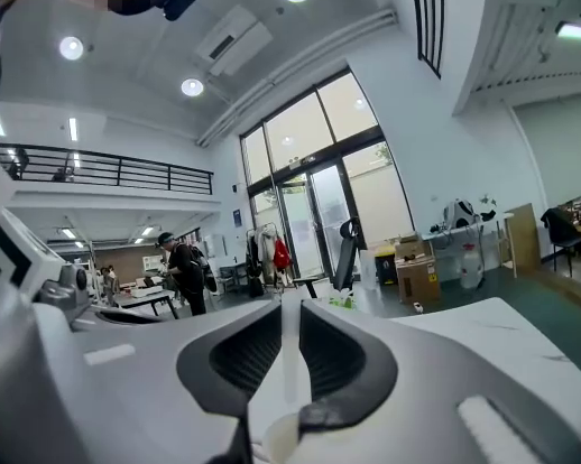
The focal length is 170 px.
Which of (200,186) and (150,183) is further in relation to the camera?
(200,186)

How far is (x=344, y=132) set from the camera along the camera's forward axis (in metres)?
2.898

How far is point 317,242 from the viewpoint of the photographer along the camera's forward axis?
344.1 centimetres

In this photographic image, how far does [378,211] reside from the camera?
9.010ft

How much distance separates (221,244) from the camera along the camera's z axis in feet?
15.059

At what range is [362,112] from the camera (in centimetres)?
263.7

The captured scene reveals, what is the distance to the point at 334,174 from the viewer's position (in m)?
3.114

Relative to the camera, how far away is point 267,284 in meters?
3.848

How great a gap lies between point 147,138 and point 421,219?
6.358 meters

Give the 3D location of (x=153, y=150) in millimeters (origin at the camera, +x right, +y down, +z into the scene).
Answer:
(-3660, -2091, 3465)

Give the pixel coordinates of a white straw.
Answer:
(291,365)

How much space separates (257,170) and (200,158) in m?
2.031

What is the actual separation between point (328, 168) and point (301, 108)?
173.2cm

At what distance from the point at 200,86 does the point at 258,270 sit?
14.716 ft

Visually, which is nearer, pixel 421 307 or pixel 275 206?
pixel 421 307

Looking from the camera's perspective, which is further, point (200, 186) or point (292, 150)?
point (200, 186)

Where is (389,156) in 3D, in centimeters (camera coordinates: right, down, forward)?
(172.4, -128.9, 251.1)

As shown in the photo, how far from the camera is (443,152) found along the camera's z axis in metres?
1.817
